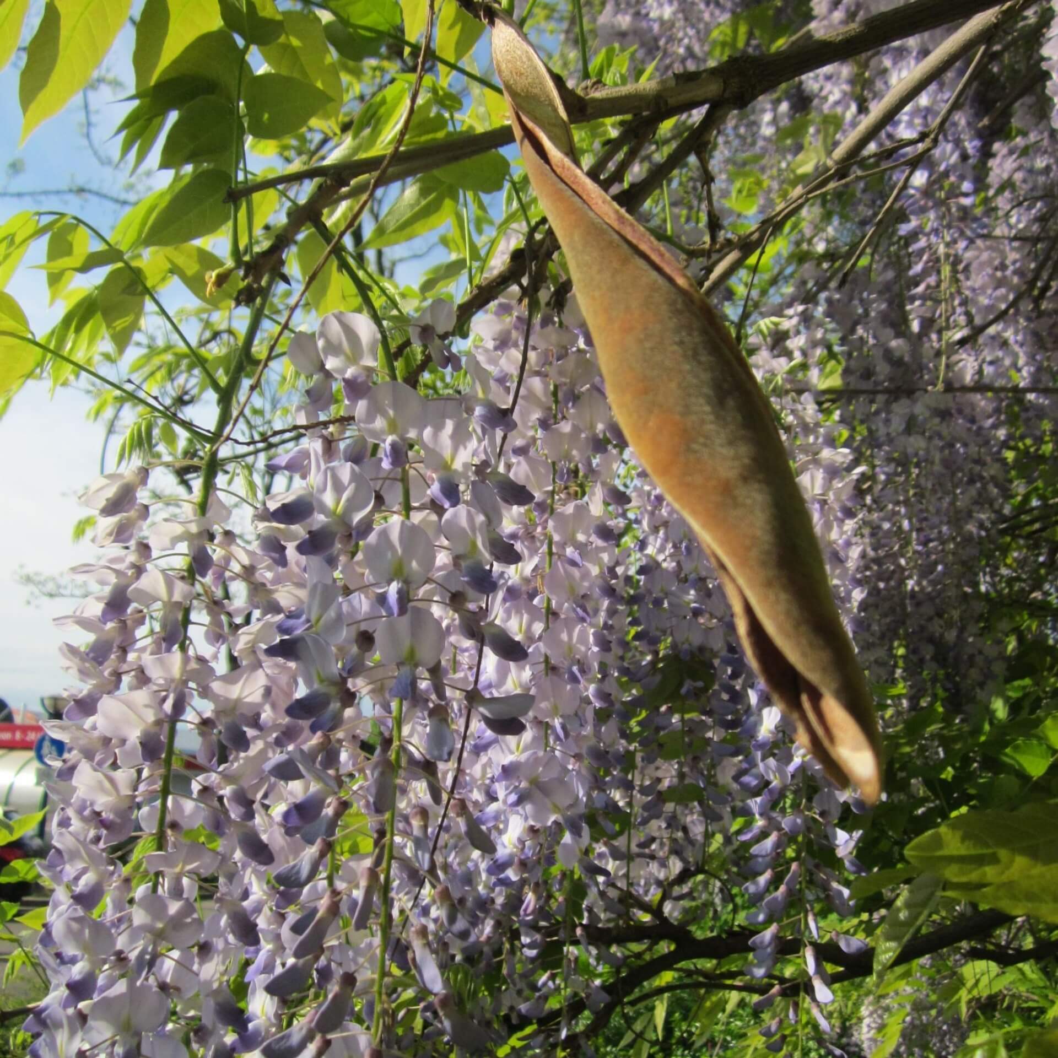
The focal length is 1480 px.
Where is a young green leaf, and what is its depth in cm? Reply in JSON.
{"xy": [905, 921], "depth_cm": 42.6}
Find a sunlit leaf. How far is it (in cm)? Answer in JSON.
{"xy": [306, 55], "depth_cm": 49.8}
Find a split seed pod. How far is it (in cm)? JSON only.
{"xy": [698, 434], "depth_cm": 25.3}
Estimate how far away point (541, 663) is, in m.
0.526
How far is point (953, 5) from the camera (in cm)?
43.7
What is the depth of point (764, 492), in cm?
25.0
